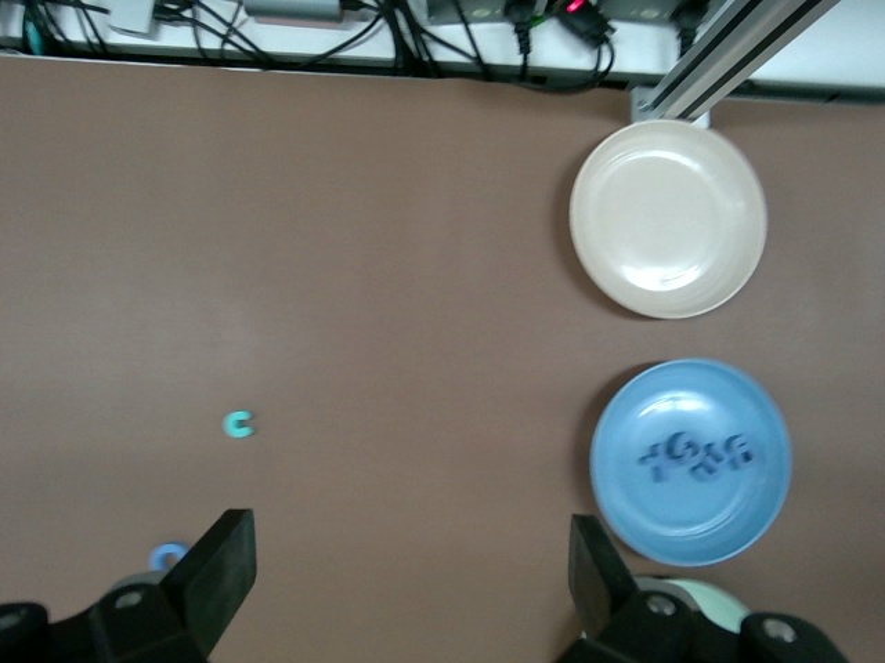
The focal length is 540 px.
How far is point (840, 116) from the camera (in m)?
0.57
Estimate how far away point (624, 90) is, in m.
0.55
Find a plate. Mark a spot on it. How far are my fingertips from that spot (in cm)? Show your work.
Where the fingertips would meet: at (413, 539), depth ≈ 16.4 cm
Plate: at (668, 200), depth ≈ 54.9 cm
Ahead = object depth - fingertip depth = 54.9 - 16.4 = 38.5 cm
Right of the fingertips ≈ 23.8 cm
Down from the fingertips ≈ -20.3 cm
Distance = sqrt(ahead^2 + right^2 + down^2) = sqrt(38.5^2 + 23.8^2 + (-20.3)^2) = 49.6 cm
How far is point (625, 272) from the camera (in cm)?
54.1
